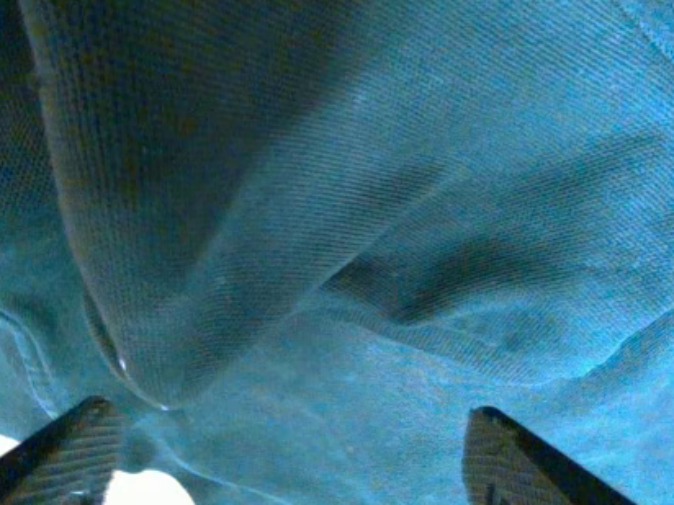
Operator: If I'm looking through this camera, how far away is the point at (498, 43)? A rough figure will do.
Robot: It's about 12 cm away.
Operator: Which is closer to where the photo was taken from, the point at (152, 149) or the point at (401, 375)?
Robot: The point at (152, 149), I think.
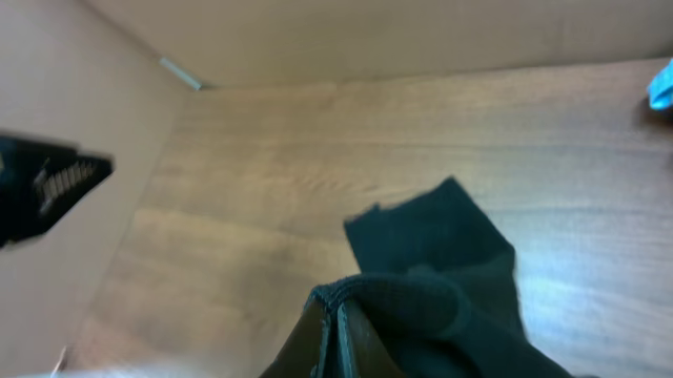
Operator: If I'm looking through this camera, how far away is the point at (413, 265)? A rough figure will do.
Robot: It's about 55 cm away.
Operator: Which is closer to where the photo was taken from, the point at (129, 36) or the point at (37, 103)?
Robot: The point at (37, 103), I think.
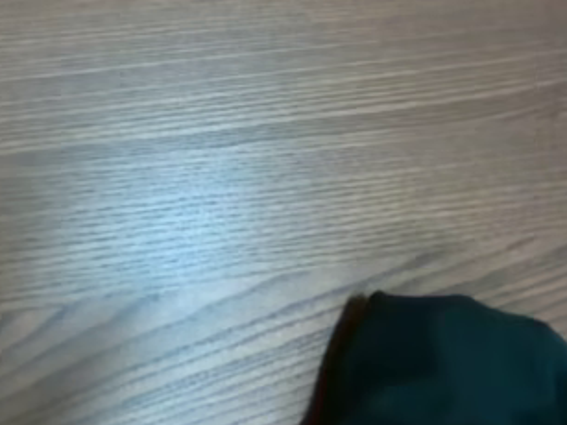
Operator: If I'm looking through this camera, how far away is the point at (281, 218)? A rough figure will do.
Robot: It's about 38 cm away.
Operator: Which is closer to where the photo was taken from, the point at (536, 65) or the point at (143, 281)?
Robot: The point at (143, 281), I think.
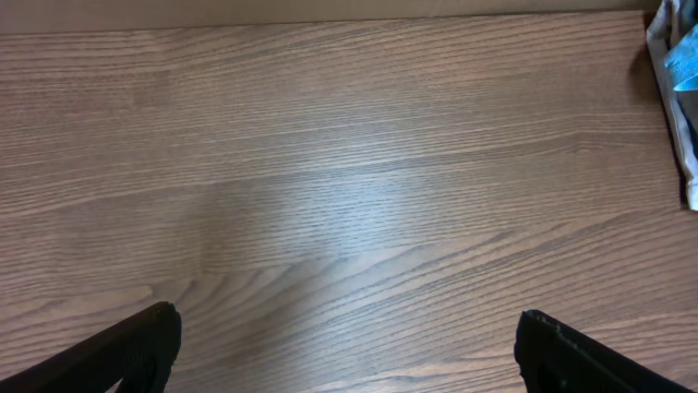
Operator: If I'm looking through this camera, how far away is the point at (504, 156)? A rough figure will do.
Robot: It's about 40 cm away.
